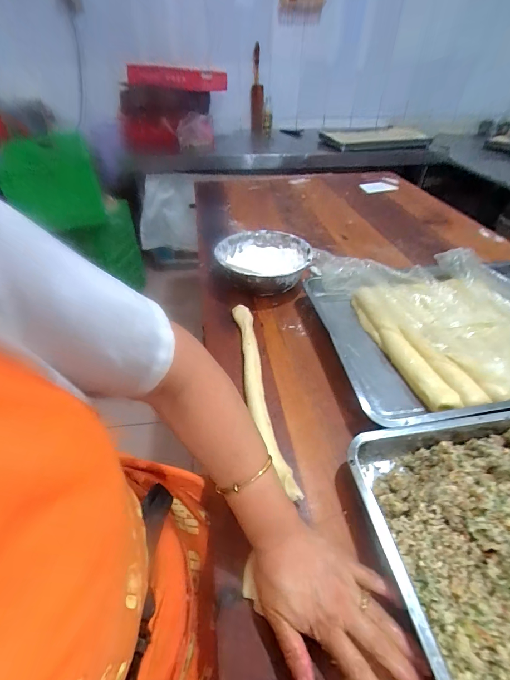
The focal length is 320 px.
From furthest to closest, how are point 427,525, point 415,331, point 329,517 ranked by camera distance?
point 415,331
point 329,517
point 427,525

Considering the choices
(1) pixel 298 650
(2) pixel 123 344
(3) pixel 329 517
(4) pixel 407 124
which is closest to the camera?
(2) pixel 123 344

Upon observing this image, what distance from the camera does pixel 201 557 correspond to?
392 millimetres

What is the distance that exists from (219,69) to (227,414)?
234.9cm

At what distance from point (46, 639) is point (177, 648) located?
234 mm

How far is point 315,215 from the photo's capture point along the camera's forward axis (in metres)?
1.146

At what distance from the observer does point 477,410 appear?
0.448 metres

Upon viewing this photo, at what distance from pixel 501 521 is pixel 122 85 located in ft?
8.454

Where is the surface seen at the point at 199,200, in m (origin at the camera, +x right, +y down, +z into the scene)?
(-0.230, -0.581, 1.321)

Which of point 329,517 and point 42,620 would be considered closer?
point 42,620

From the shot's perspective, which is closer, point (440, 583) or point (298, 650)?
point (298, 650)

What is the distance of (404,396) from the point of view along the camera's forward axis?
1.712 feet

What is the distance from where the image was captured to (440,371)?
55.0cm

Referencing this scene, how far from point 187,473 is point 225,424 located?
0.191 m

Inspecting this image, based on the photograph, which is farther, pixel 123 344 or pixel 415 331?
pixel 415 331

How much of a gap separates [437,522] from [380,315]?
1.286ft

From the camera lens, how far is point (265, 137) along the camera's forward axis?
231.7 centimetres

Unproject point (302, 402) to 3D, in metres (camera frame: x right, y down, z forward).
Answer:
(0.077, 0.101, 0.519)

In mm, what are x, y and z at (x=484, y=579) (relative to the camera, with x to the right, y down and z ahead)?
(218, 229, 304)

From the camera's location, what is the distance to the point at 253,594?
12.83 inches

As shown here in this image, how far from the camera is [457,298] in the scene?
2.128 ft

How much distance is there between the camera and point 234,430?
31.2 centimetres

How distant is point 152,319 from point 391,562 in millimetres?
333
